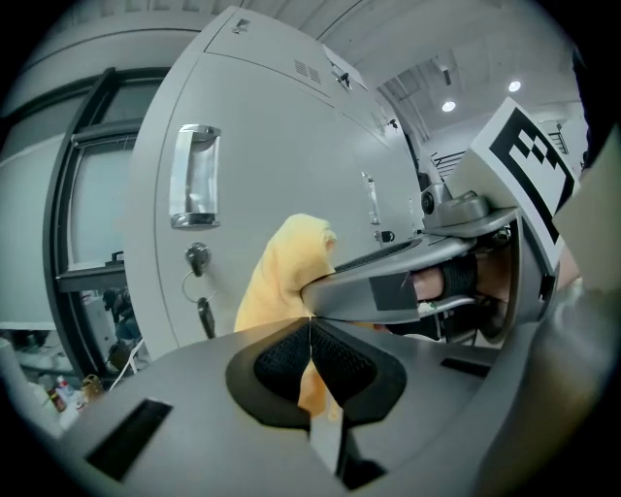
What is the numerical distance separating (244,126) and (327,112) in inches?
7.46

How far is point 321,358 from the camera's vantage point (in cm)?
8.7

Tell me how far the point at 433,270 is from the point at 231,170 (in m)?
0.18

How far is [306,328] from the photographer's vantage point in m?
0.10

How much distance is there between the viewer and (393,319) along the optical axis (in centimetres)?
6.6

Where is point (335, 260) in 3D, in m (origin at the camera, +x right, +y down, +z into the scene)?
(0.037, 0.022, 0.205)

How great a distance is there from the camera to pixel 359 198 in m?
0.26

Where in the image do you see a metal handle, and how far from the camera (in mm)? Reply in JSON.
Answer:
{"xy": [193, 174], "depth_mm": 107}

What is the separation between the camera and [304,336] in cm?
9.4

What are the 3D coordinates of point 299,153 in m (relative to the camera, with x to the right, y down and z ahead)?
(-0.014, -0.124, 0.180)

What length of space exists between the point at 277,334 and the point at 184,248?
10.3 cm

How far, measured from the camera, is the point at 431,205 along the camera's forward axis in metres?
0.10

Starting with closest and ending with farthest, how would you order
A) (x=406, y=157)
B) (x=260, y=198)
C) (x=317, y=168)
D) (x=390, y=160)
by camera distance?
(x=260, y=198)
(x=317, y=168)
(x=390, y=160)
(x=406, y=157)

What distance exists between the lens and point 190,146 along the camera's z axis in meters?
0.10

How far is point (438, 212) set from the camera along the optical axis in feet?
0.30

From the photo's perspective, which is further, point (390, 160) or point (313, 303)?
point (390, 160)

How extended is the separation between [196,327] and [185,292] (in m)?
0.03

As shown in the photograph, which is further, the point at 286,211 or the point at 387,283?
the point at 286,211

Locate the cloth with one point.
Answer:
(286,272)
